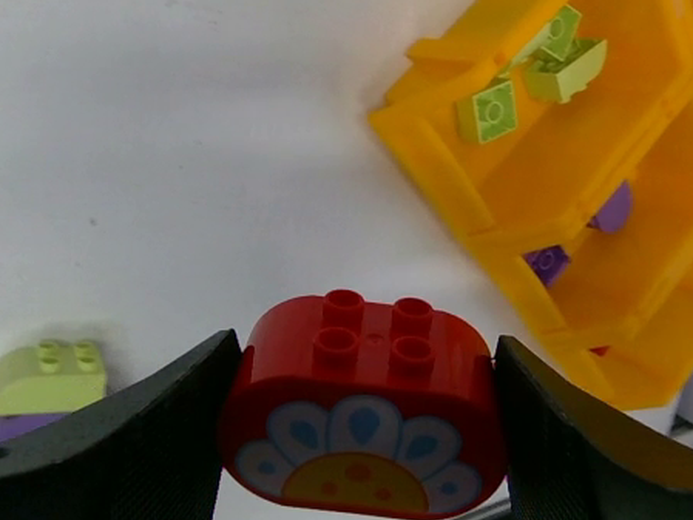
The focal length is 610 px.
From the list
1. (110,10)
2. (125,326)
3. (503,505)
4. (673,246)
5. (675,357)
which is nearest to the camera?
(110,10)

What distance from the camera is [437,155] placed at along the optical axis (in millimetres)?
338

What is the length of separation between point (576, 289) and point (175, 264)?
11.73 inches

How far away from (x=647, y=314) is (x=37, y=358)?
0.39 metres

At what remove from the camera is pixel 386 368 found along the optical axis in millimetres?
119

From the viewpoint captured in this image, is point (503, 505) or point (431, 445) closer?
point (431, 445)

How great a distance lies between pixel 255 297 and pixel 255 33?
0.14m

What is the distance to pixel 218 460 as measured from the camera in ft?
0.42

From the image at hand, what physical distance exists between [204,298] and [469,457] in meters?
0.25

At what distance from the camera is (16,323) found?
300mm

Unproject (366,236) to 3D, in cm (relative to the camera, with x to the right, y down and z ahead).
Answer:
(1.3, -1.5, 38.3)

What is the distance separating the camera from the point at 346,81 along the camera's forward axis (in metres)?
0.34

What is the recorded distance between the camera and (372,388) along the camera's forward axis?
11.4 cm

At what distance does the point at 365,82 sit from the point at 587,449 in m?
0.30

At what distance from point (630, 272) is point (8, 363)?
399mm

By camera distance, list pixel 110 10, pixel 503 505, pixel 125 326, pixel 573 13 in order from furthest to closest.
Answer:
pixel 503 505 > pixel 573 13 > pixel 125 326 > pixel 110 10

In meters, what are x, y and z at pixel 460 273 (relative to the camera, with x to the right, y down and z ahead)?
(0.083, 0.010, 0.433)

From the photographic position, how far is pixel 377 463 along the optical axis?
123 millimetres

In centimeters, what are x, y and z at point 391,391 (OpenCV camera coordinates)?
(0.9, 2.5, 11.4)

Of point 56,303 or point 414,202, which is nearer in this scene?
point 56,303

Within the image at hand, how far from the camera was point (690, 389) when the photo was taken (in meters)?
0.69

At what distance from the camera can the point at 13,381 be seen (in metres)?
0.28

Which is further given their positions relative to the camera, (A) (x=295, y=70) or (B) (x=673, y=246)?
(B) (x=673, y=246)
